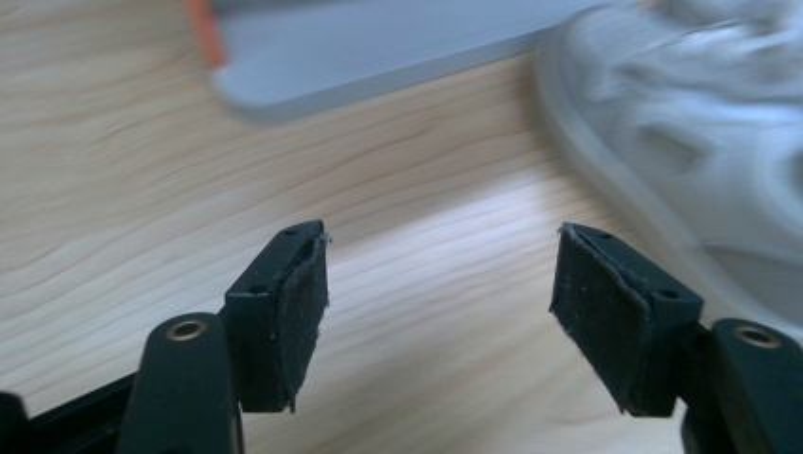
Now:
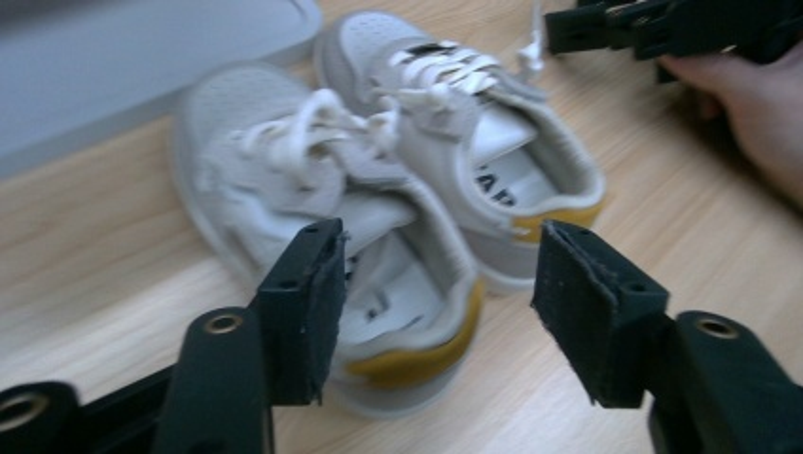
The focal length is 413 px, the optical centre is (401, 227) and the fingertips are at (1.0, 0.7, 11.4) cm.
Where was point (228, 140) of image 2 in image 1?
[649, 49]
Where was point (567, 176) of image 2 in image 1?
out of view
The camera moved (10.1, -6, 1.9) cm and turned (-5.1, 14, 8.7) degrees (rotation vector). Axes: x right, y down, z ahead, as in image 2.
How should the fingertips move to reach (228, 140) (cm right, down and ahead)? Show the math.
Match in image 1: (649, 49)
Lens distortion: small
With the camera's turn undone = (649, 49) rotated by (5.1, -14, -8.7) degrees = (506, -3)
Disparity in x = 506 - 228 = 278 px
Pixels from centre = 506 - 401 = 105 px
Depth = (focal length × move right - pixels from centre × move ahead) / disparity = (413 × 10.1 - 105 × 1.9) / 278 = (4171.3 - 199.5) / 278 = 3971.8 / 278 = 14.3 cm
Right of the camera = (x - centre x) × depth / focal length = (228 - 401) × 14.3 / 413 = -6.0 cm
Down from the camera = (y - centre y) × depth / focal length = (140 - 227) × 14.3 / 413 = -3.0 cm
From the fingertips = (right, down, depth) - fingertips = (-6.0, -3.0, 14.3) - (1.0, 0.7, 11.4) = (-7.0, -3.7, 2.9) cm
Would the fingertips close on that exact spot? no
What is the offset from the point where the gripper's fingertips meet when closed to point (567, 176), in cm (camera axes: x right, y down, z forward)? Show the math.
Match in image 1: out of view, so can't triangulate
Depth by eye ≈ 17.9 cm
Right of the camera = (x - centre x) × depth / focal length = (567 - 401) × 17.9 / 413 = 7.2 cm
Down from the camera = (y - centre y) × depth / focal length = (176 - 227) × 17.9 / 413 = -2.2 cm
From the fingertips = (right, down, depth) - fingertips = (7.2, -2.2, 17.9) - (1.0, 0.7, 11.4) = (6.2, -2.9, 6.5) cm
Would the fingertips close on that exact spot? no
